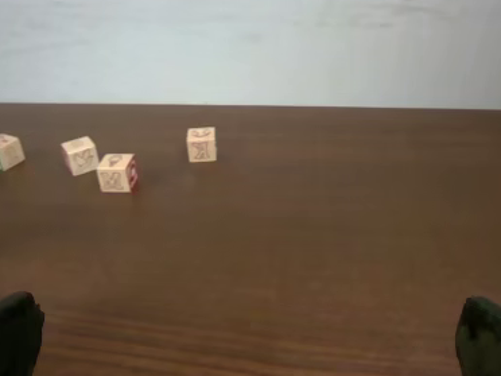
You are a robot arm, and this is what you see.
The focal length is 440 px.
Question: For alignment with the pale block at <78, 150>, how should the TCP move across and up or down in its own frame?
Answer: You'd move 185 mm to the left and 119 mm down.

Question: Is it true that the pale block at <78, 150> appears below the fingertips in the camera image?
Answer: No.

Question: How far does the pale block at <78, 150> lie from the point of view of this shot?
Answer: About 473 mm.

